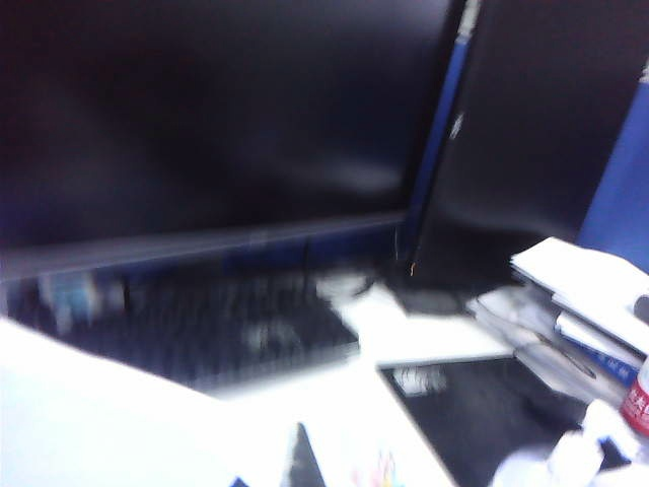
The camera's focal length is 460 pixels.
Q1. what is distance of the surface at (584, 376) to the camera
Use cm.
A1. Measured from the camera, the surface at (584, 376) is 65.7 centimetres away.

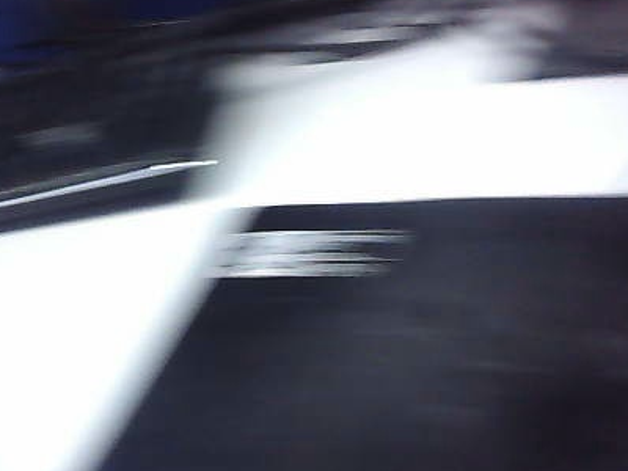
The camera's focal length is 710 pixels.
Q2. what is distance of the surface at (79, 142) to the camera
Use cm.
A2. Measured from the camera, the surface at (79, 142) is 42.2 centimetres away.

